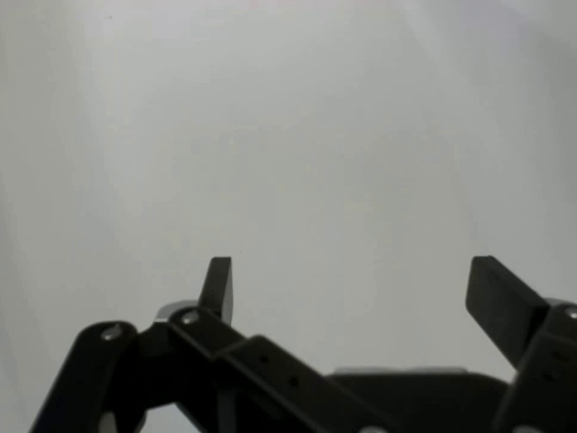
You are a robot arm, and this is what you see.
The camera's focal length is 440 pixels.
Between the surface at (266, 300) and the surface at (471, 394), which is further from where the shot was taken? Reply in plain English.

My answer is the surface at (266, 300).

Could you check which is nearer to the camera, the surface at (151, 162) or the surface at (441, 174)? Reply in plain English.

The surface at (441, 174).

Which is the more distant of the surface at (463, 275) and the surface at (487, 395)? Reply in plain English.

I think the surface at (463, 275).

Report the depth value at the surface at (456, 399). Use millimeters. Reply in plain English.

Roughly 90 mm from the viewpoint.

